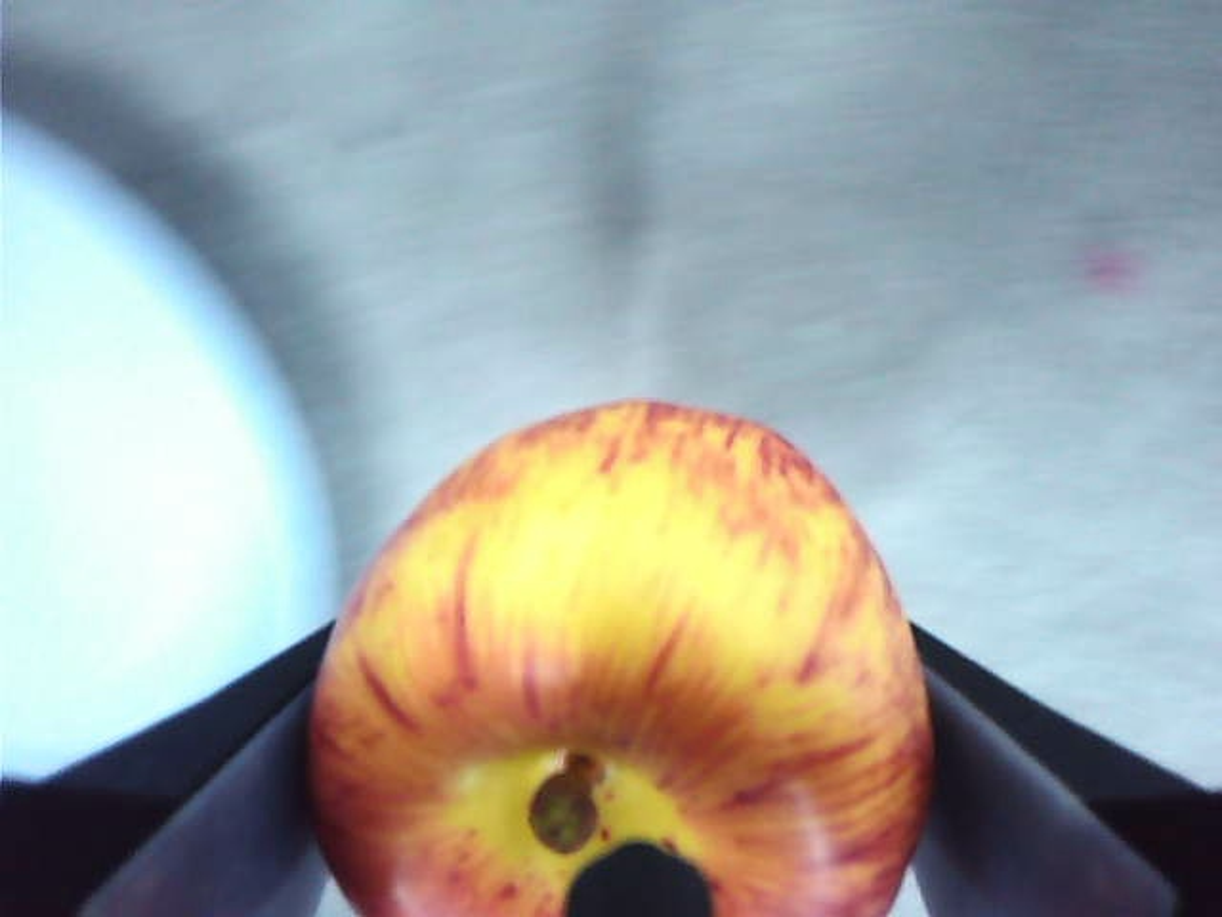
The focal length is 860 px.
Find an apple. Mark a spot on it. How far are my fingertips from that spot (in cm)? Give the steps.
Where the fingertips would meet: at (625, 622), depth: about 13.4 cm
Apple: at (631, 635), depth: about 7.9 cm
Forward = object depth - fingertip depth = 7.9 - 13.4 = -5.5 cm
Right of the fingertips: about 0.1 cm
Down from the fingertips: about -0.9 cm
Straight-line distance = sqrt(forward^2 + right^2 + down^2) = sqrt((-5.5)^2 + 0.1^2 + (-0.9)^2) = 5.6 cm
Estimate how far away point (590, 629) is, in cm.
7.9
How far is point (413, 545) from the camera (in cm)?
9.0
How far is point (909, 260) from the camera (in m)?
0.185
